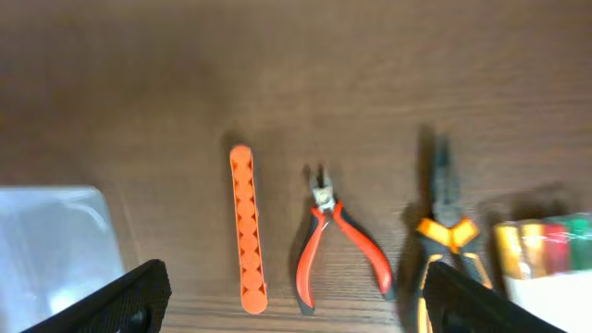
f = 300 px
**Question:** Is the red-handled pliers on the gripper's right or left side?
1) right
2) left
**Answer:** 1) right

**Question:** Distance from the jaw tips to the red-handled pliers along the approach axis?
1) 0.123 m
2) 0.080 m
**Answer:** 1) 0.123 m

